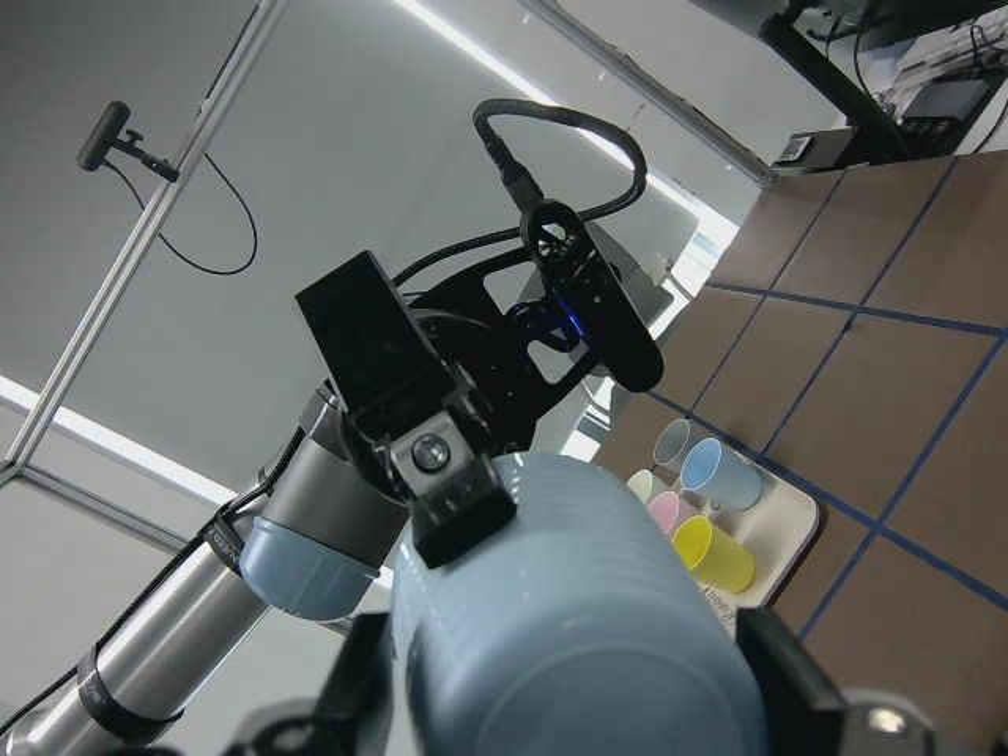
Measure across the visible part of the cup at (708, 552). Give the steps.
Physical size ≈ 10.4 cm
Edges: (678, 529), (748, 584)
Size in the image = sqrt((748 - 678)^2 + (584 - 529)^2) = 89 px
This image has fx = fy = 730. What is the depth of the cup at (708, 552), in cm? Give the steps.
Depth = focal length * physical size / size in the image = 730 * 10.4 / 89 = 85.3 cm
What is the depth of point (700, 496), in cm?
106.7
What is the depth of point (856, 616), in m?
0.732
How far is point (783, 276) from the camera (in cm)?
119.8
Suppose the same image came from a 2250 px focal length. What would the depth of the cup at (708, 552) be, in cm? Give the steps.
Depth = focal length * physical size / size in the image = 2250 * 10.4 / 89 = 262.9 cm
